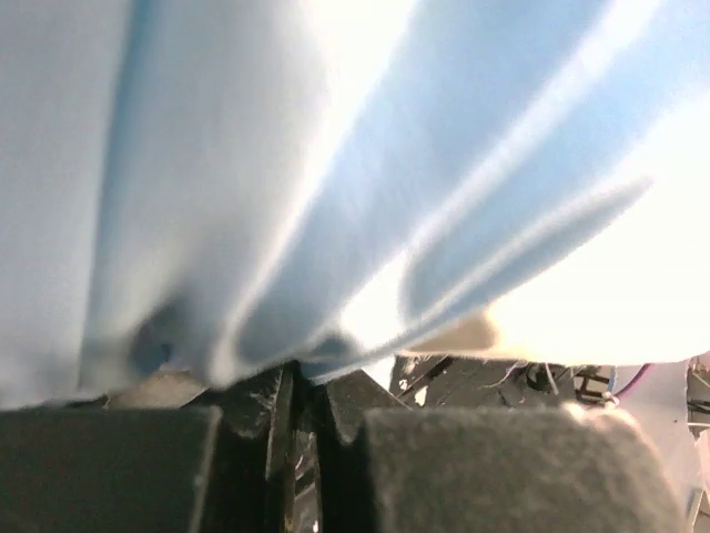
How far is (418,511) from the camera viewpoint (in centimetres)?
3.0

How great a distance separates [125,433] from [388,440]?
18 millimetres

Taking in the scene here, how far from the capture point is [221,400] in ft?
0.27

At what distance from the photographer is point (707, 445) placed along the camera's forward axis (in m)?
0.70

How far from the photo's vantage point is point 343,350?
10.7cm

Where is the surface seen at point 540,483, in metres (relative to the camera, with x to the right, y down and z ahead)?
(0.012, 0.014, 0.032)

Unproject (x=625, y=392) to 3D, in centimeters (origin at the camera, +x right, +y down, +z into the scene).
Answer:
(26.9, 12.6, 50.0)

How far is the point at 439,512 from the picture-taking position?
0.099 feet

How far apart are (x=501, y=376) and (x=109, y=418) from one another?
1.162 feet

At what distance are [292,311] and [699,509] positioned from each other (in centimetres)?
80.4

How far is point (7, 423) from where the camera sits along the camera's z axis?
0.03 metres

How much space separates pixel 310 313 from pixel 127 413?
0.07 m

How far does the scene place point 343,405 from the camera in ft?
0.27

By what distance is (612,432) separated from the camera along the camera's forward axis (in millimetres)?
35
